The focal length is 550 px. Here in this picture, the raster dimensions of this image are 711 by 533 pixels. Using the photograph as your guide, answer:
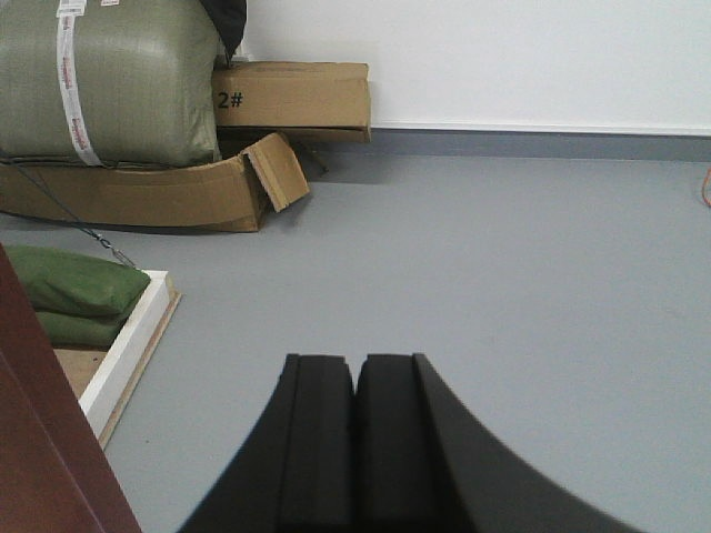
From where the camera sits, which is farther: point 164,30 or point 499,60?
point 499,60

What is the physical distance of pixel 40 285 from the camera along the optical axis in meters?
1.251

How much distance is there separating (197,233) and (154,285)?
1.240 feet

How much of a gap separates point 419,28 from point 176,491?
1.553 meters

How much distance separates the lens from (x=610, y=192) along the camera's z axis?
189.2cm

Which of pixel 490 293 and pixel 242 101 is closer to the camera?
pixel 490 293

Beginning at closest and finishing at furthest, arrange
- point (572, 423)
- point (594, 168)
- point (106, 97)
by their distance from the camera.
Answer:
point (572, 423)
point (106, 97)
point (594, 168)

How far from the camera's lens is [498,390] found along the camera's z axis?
1232 mm

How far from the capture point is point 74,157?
5.064ft

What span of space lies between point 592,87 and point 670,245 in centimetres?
63.2

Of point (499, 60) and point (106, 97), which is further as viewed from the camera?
point (499, 60)

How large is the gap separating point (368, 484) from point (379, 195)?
1.829 meters

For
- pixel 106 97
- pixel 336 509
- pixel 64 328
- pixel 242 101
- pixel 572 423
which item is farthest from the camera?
pixel 242 101

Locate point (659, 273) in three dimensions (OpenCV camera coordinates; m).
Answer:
(0.850, 0.068, 1.545)

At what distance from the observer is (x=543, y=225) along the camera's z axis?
1741 mm

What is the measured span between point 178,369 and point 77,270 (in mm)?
330

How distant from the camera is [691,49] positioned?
5.962ft

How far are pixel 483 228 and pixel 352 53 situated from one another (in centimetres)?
77.2

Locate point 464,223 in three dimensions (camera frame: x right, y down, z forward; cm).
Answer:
(35.4, -8.2, 176.0)

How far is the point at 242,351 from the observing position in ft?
4.376

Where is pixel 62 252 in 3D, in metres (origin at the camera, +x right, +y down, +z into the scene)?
(-0.710, 0.008, 1.353)

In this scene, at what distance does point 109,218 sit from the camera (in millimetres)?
1720

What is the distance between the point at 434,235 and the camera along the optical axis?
67.22 inches
